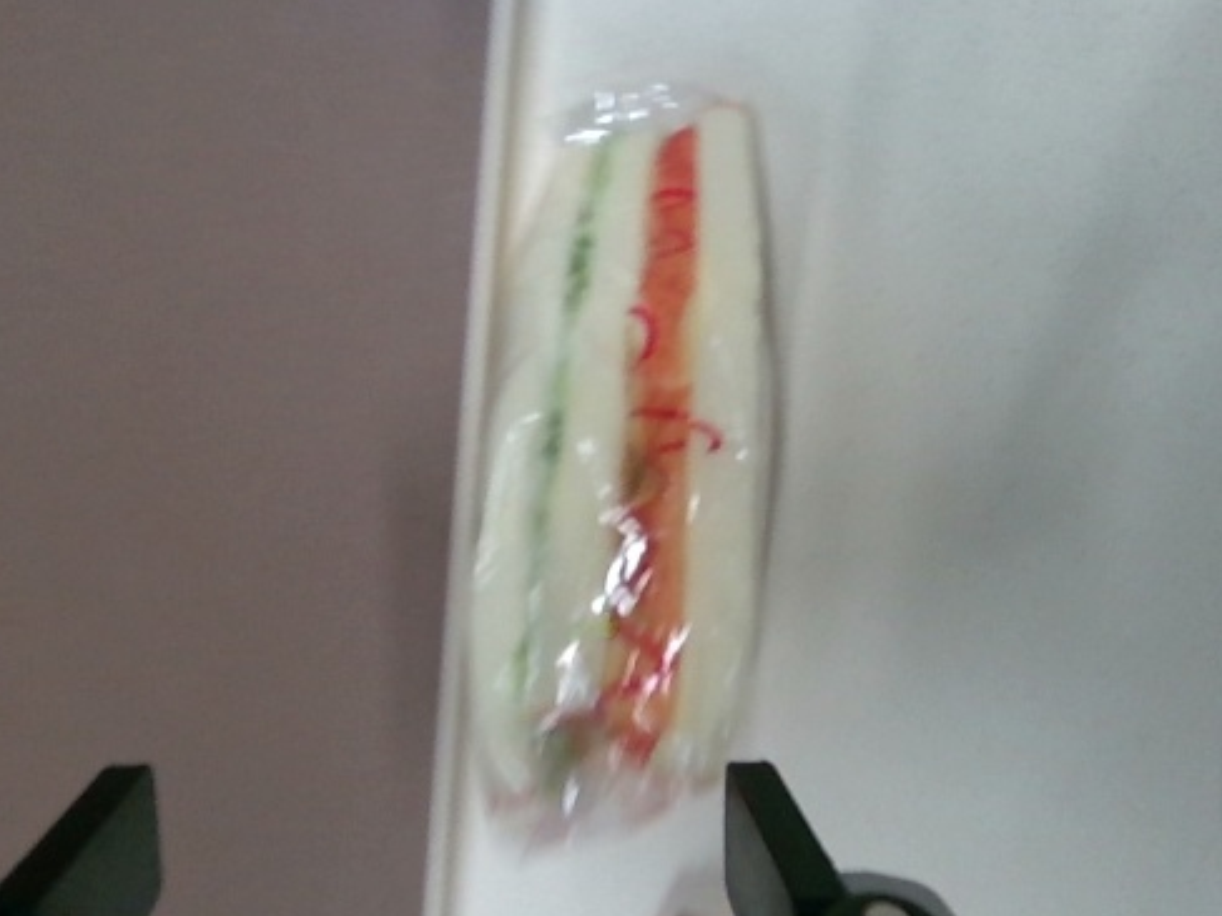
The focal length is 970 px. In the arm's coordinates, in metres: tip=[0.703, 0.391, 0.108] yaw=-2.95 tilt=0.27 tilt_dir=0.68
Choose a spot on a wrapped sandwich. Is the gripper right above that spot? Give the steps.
Wrapped sandwich: pixel (623, 478)
Spot straight below the gripper: (561, 558)
Gap right in the image: about 0.015 m
Gap up in the image: about 0.021 m
Image right, in the arm's axes = (cos(yaw), sin(yaw)) = (cos(-2.95), sin(-2.95)) = (-0.982, -0.190)
Image up, in the arm's axes = (-sin(yaw), cos(yaw)) = (0.190, -0.982)
Move = gap right * image right + gap up * image up = 0.015 * (-0.982, -0.190) + 0.021 * (0.190, -0.982) = (-0.011, -0.023) m
Goal = tip + move = (0.703, 0.391) + (-0.011, -0.023) = (0.692, 0.368) m
Distance to move = sqrt((-0.011)^2 + (-0.023)^2) = 0.025 m
Lined up (within 0.02 m)? 0.025 >= 0.02, so no
